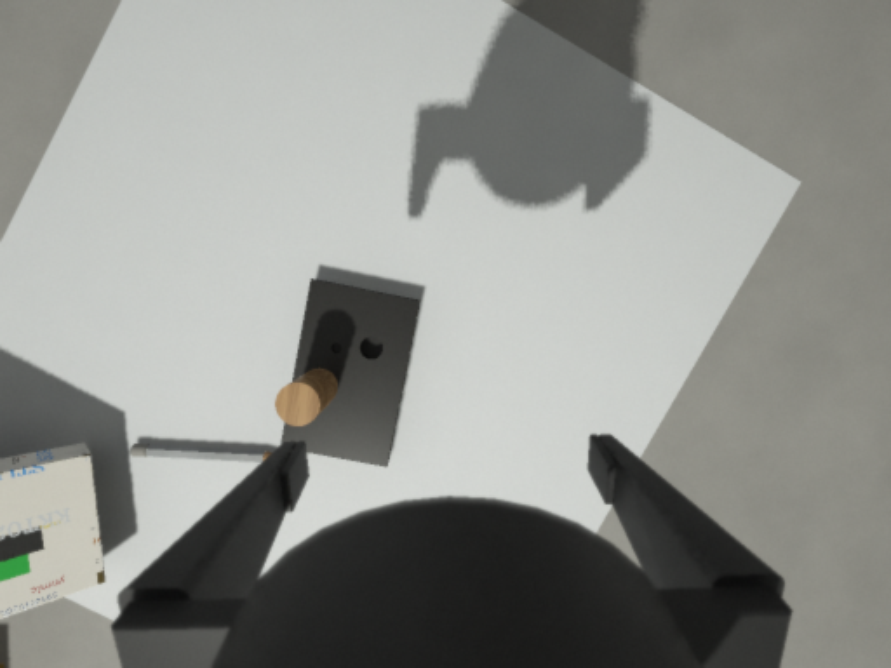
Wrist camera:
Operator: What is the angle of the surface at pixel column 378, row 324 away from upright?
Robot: 90 degrees
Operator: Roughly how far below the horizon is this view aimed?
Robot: 85 degrees
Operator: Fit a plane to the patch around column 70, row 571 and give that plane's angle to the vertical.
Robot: 51 degrees
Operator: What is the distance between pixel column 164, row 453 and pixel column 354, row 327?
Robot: 12.8 centimetres
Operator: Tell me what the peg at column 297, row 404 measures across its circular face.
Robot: 2.0 centimetres
